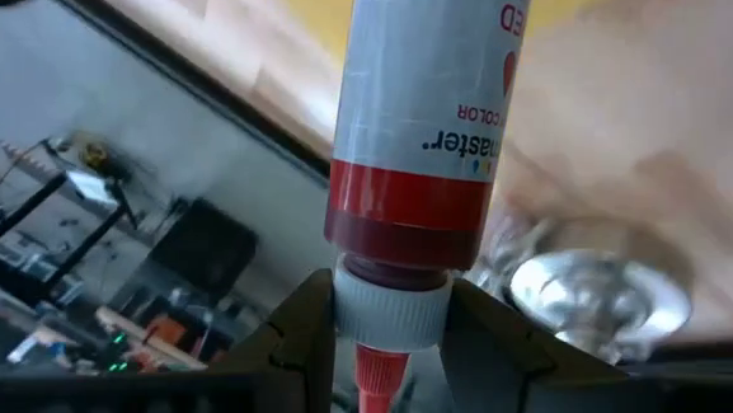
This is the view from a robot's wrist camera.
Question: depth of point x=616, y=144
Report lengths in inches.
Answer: Roughly 10.4 inches from the viewpoint.

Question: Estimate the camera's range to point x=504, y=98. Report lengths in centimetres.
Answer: Around 7.7 centimetres.

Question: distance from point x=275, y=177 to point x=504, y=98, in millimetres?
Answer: Close to 2018 millimetres.

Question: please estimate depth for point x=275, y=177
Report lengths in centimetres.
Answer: Point x=275, y=177 sits about 203.3 centimetres away.

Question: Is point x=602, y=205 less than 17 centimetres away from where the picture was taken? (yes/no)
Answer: no

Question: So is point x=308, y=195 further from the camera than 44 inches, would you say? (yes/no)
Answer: yes

